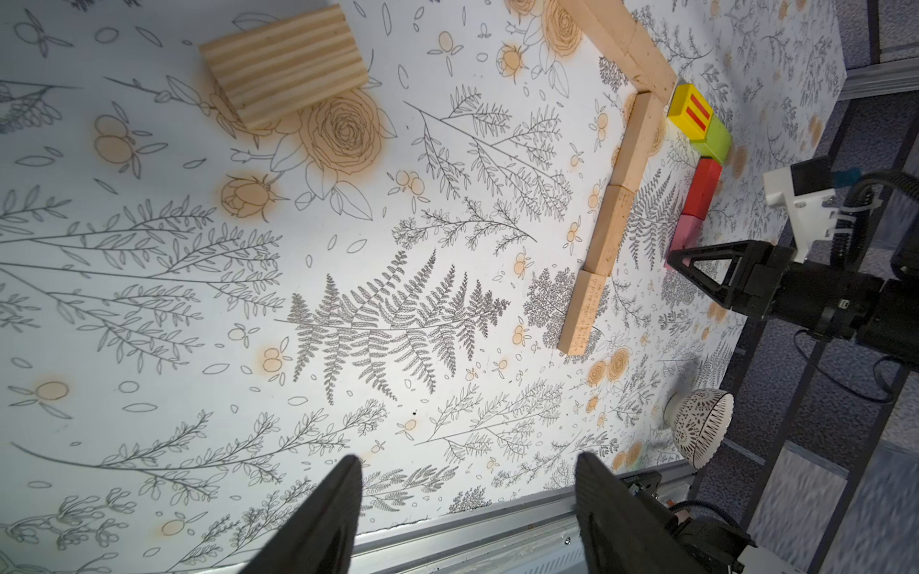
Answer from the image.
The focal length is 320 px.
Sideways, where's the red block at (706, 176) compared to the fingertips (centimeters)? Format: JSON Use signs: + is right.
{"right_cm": 27.2}
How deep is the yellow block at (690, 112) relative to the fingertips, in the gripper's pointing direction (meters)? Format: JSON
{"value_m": 0.285}
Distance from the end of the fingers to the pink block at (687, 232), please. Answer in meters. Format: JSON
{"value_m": 0.389}
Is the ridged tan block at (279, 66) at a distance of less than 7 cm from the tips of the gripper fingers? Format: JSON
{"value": false}
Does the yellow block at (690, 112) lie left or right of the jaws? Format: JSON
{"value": "right"}
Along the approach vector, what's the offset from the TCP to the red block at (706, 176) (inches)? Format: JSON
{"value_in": 12.3}
